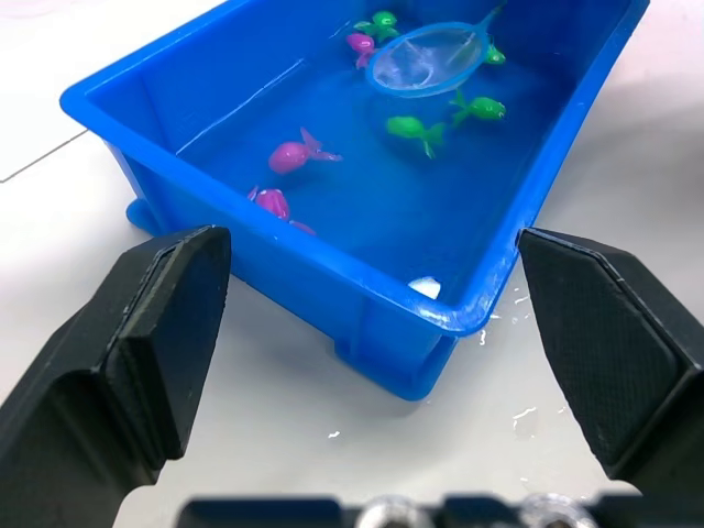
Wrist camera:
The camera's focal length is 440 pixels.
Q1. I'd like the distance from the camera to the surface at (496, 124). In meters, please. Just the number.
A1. 0.270

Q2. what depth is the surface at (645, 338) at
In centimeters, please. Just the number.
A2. 6.1

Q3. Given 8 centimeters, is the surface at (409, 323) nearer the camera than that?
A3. no

